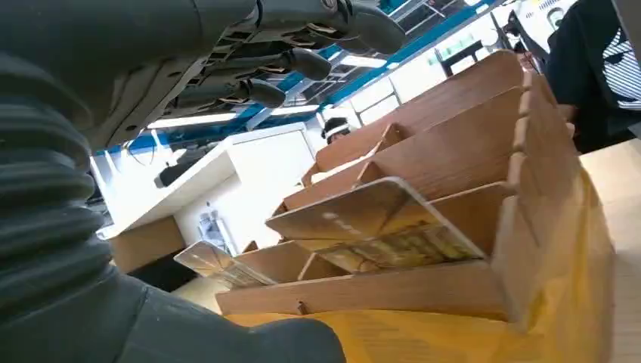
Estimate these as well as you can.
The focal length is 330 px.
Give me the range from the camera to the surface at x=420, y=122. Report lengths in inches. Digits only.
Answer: 8.5
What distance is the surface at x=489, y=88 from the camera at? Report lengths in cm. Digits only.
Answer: 18.5
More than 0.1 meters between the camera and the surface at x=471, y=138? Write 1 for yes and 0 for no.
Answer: 1
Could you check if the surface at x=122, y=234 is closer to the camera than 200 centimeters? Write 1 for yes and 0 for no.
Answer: 1
